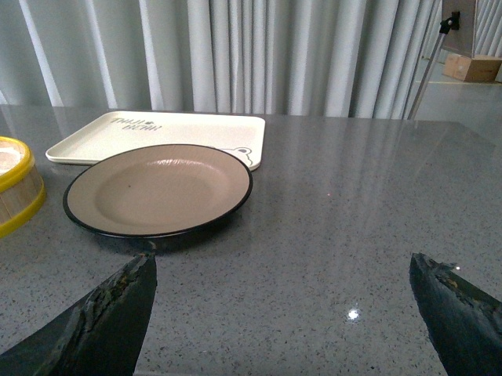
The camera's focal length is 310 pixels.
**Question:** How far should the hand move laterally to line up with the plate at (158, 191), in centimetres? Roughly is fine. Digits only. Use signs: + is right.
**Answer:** -13

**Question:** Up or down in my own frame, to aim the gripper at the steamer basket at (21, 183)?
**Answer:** down

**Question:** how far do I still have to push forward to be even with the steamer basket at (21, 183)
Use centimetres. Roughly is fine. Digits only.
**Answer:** 25

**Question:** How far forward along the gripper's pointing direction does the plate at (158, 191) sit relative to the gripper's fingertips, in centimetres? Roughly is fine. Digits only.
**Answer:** 29

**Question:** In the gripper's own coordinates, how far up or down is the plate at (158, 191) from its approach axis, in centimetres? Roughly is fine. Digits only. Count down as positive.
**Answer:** 14

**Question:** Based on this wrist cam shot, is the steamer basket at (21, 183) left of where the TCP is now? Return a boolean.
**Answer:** True

